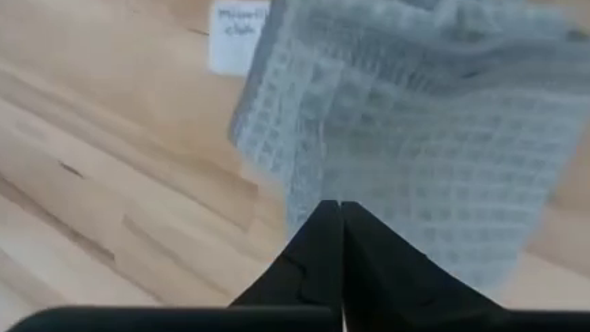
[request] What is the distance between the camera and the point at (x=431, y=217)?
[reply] 189 millimetres
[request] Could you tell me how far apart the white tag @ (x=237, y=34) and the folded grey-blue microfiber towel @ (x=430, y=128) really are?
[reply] 111 millimetres
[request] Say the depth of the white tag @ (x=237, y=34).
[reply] 228 millimetres
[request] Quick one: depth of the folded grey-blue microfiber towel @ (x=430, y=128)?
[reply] 183 millimetres
